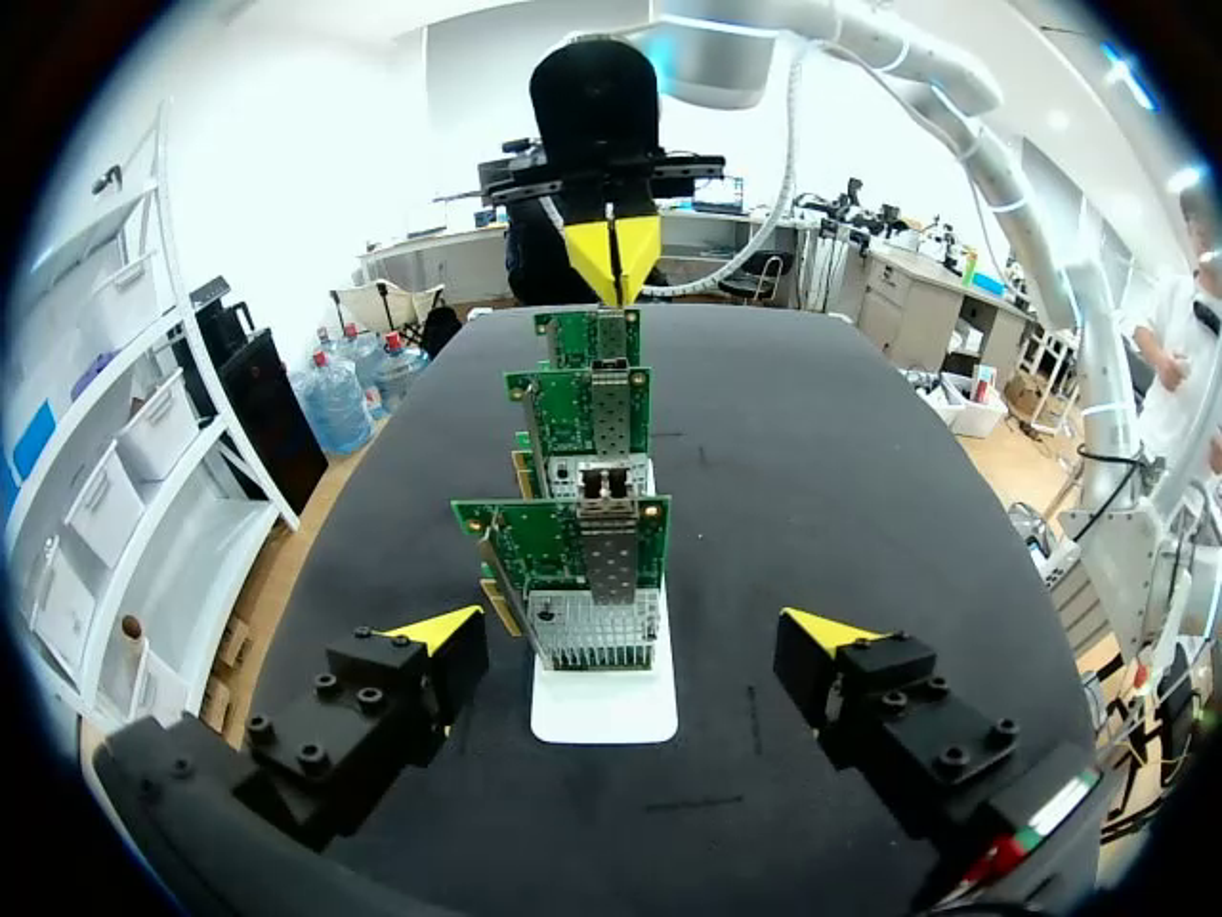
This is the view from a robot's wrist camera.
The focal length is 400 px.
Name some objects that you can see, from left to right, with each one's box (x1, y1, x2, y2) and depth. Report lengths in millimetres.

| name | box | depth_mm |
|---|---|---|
| gray desk | [359, 210, 806, 306] | 2641 |
| green circuit board | [453, 497, 670, 596] | 125 |
| green circuit board | [506, 367, 651, 457] | 178 |
| white plastic stand | [531, 583, 678, 745] | 193 |
| green circuit board | [535, 309, 642, 369] | 234 |
| computer monitor | [693, 176, 743, 214] | 2160 |
| gray desk | [857, 245, 1033, 386] | 1453 |

